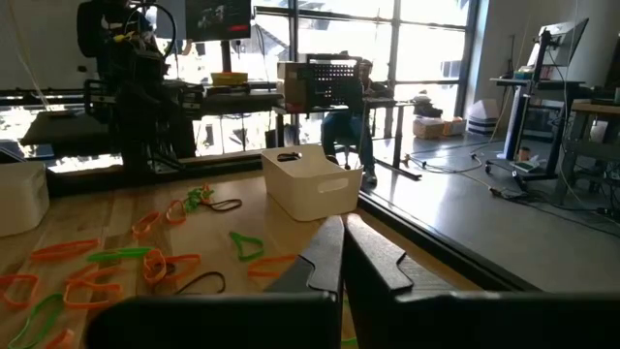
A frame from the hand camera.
From where the picture was taken, the white basket located at (313, 188) is about 20 inches away.
To grasp the white basket located at (313, 188), the jaws have to slide left.
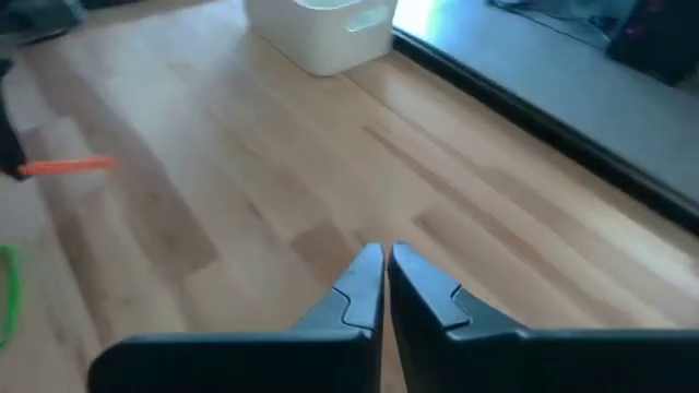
From where the picture was taken, the white basket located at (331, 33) is about 15 inches away.
To grasp the white basket, the jaws have to slide left.
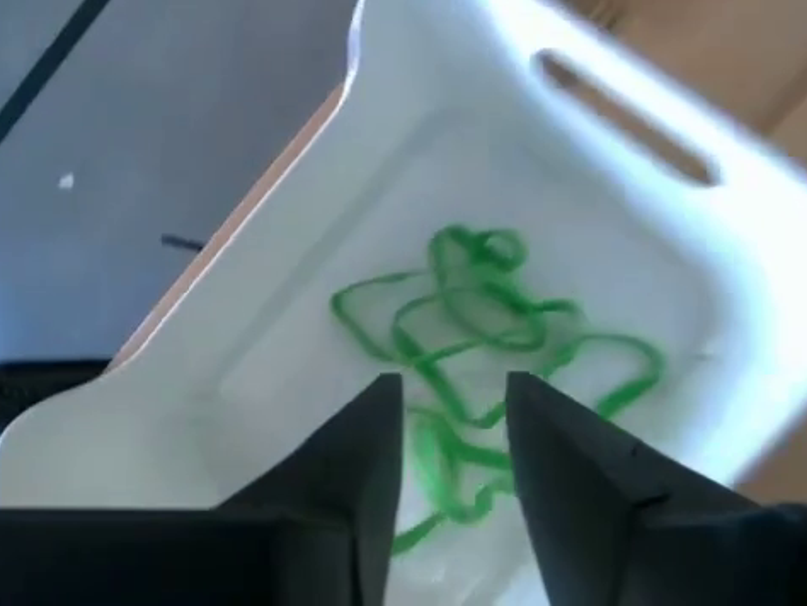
From where the picture was taken, the white basket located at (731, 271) is about 7 inches away.
To grasp the white basket, the jaws have to slide right.
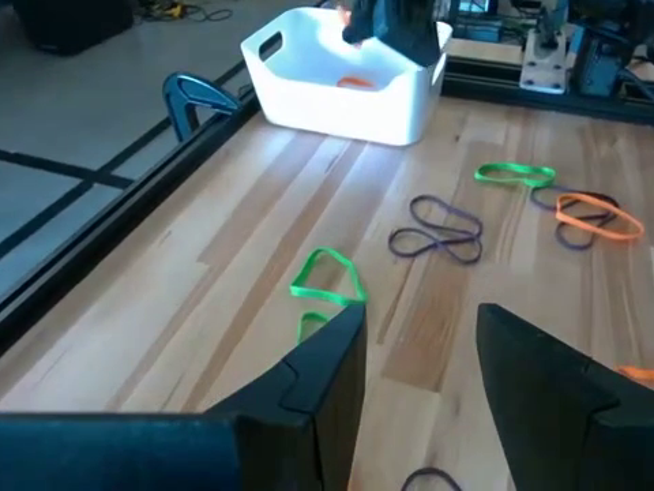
From where the picture was taken, the white basket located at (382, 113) is about 17 inches away.
To grasp the white basket, the jaws have to slide left.
